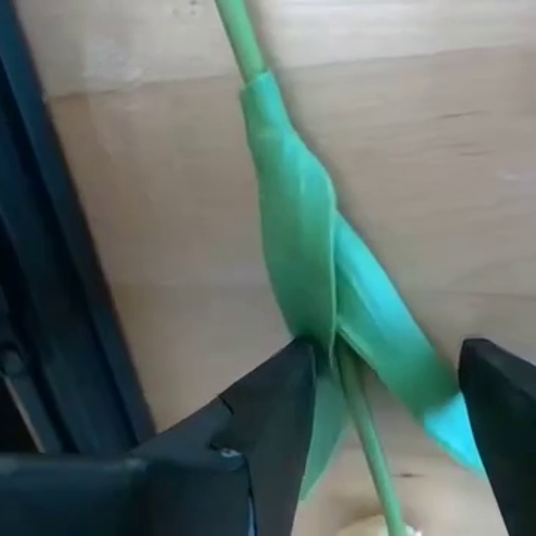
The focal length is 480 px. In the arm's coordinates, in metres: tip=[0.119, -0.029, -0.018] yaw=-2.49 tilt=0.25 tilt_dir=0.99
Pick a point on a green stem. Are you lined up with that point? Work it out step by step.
Green stem: at (361, 410)
Where the gripper would land: (377, 356)
Offset right in the picture ≈ -0.004 m
Offset up in the picture ≈ -0.016 m
Picture right, in the arm's axes = (cos(yaw), sin(yaw)) = (cos(-2.49), sin(-2.49)) = (-0.795, -0.606)
Picture up, in the arm's axes = (-sin(yaw), cos(yaw)) = (0.606, -0.795)
Move = offset right × picture right + offset up × picture up = -0.004 × (-0.795, -0.606) + (-0.016) × (0.606, -0.795) = (-0.007, 0.015) m
Goal = tip + move = (0.119, -0.029) + (-0.007, 0.015) = (0.112, -0.014) m
Length of the move = √((-0.007)² + 0.015²) = 0.017 m
Lined up (within 0.02 m)? 0.017 < 0.02, so yes
